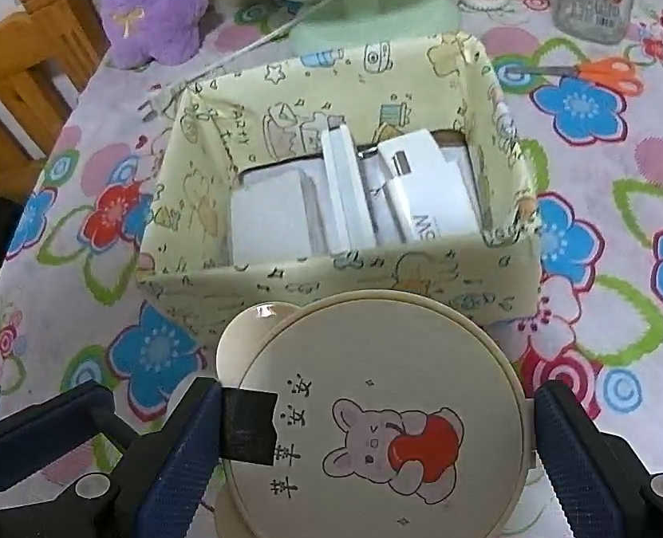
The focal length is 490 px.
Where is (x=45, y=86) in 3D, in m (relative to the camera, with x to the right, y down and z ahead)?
(-0.446, -0.273, 0.623)

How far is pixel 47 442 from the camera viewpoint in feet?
0.399

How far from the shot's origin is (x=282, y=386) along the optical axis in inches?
4.50

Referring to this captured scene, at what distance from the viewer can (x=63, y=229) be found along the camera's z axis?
0.407 meters

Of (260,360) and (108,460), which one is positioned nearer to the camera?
(260,360)

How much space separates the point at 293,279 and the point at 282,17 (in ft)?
1.337

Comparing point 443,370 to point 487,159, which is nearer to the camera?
point 443,370

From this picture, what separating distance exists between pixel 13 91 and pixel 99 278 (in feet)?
1.588

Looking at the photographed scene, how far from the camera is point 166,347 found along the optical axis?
1.062 feet

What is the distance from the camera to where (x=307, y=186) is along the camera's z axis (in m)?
0.316

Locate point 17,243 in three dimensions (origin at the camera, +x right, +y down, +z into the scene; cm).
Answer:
(-31.3, -2.3, 41.5)

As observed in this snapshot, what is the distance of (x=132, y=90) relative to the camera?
0.495 m

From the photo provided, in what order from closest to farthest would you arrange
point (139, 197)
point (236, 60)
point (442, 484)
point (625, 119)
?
point (442, 484), point (625, 119), point (139, 197), point (236, 60)

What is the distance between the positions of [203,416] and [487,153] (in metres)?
0.219

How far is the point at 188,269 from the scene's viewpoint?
271mm

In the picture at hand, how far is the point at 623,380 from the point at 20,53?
2.541 ft

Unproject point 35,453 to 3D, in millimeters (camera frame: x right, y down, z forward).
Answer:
(-88, 54, 117)

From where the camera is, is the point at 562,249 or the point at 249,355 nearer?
the point at 249,355

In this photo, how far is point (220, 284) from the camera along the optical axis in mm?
227

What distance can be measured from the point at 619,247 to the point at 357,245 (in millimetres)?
178

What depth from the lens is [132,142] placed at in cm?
44.5

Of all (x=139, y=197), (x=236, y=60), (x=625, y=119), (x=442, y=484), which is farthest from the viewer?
(x=236, y=60)

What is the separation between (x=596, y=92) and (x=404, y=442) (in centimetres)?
38.2
